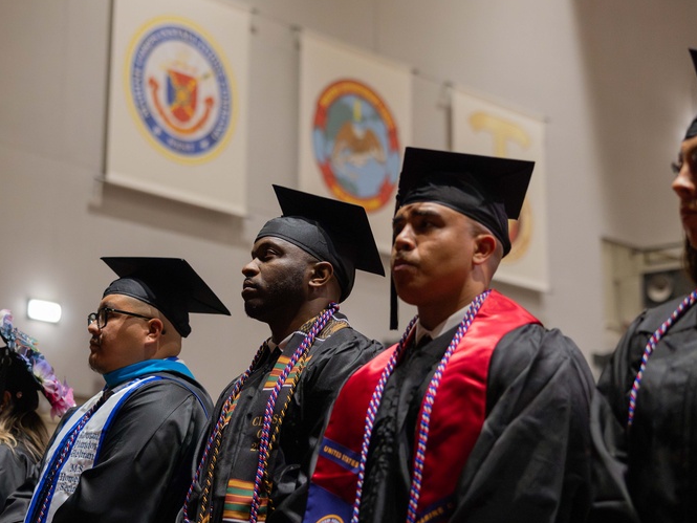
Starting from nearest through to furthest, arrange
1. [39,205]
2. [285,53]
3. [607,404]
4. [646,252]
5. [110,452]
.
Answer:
1. [607,404]
2. [110,452]
3. [39,205]
4. [285,53]
5. [646,252]

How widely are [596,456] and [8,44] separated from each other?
681 centimetres

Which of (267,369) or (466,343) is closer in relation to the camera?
(466,343)

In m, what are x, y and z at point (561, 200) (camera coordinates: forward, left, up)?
(11.88, -2.03, 0.58)

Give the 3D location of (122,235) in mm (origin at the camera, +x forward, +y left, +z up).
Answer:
(8555, 1587, 184)

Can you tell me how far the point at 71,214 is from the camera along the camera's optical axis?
8.34 metres

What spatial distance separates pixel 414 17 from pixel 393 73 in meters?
0.70

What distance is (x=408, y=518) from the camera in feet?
8.54

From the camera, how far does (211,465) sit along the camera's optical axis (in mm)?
3583

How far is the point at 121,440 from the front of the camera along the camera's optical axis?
12.9 ft

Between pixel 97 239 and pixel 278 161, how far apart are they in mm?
1918

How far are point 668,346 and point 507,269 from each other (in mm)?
8661

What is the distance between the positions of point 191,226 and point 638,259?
546cm

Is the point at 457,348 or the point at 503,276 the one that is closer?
the point at 457,348

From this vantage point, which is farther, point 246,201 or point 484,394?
point 246,201

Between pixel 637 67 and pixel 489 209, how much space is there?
1056cm

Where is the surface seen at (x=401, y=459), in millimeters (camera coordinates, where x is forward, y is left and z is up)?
(2701, -117, -436)

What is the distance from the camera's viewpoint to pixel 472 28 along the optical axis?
38.0ft

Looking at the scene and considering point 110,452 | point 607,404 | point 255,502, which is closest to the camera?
point 607,404

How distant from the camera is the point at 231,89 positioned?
9.51m

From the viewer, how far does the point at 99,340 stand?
4.36 m

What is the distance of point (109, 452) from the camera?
3.95 metres

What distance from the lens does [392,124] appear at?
10.6 meters
